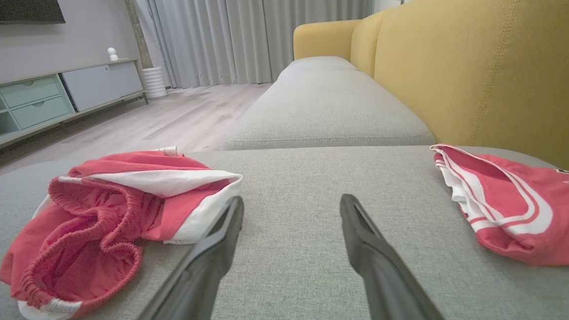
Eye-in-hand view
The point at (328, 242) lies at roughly 22 centimeters from the camera.
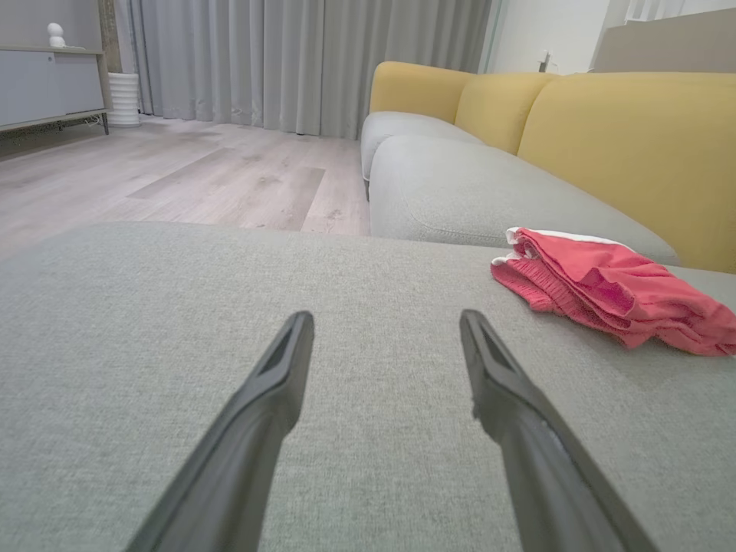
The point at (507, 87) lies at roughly 183 centimeters from the camera.
